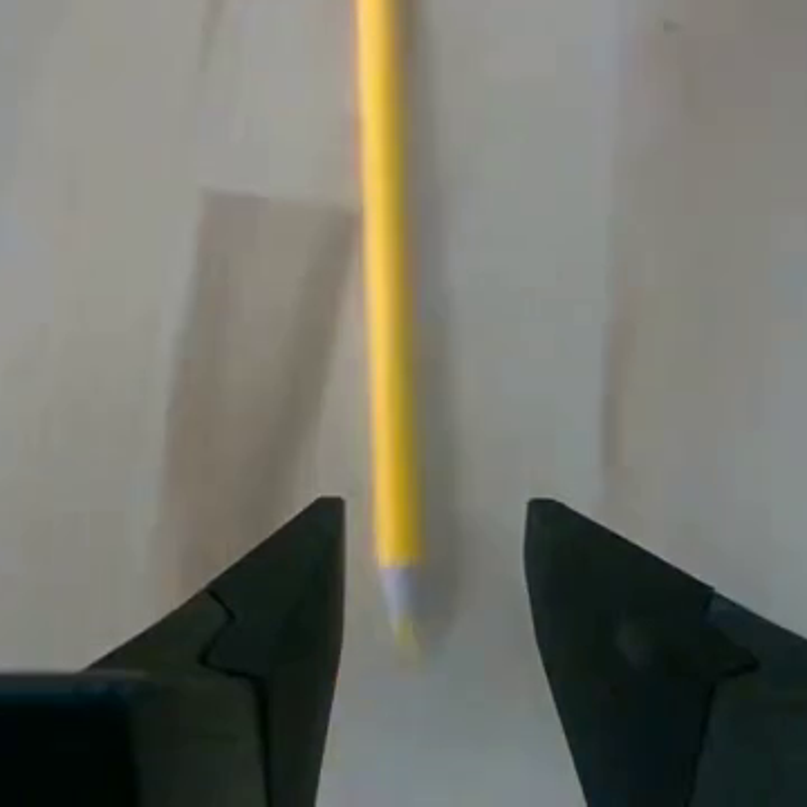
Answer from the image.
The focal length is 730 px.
how much do we shift the wrist sideways to center the fingers on the long yellow pencil at (382,292)
Measure in metres. Leave out the unit. Use signs: + is right. -0.010
In the tool frame, what's the up-or-down component of the offset to the long yellow pencil at (382,292) from the tool axis (metres)? Leave out the unit. Count up as positive. 0.029
How far should the end effector advance along its axis to be level with the long yellow pencil at (382,292) (metres)? Leave out the unit. 0.043
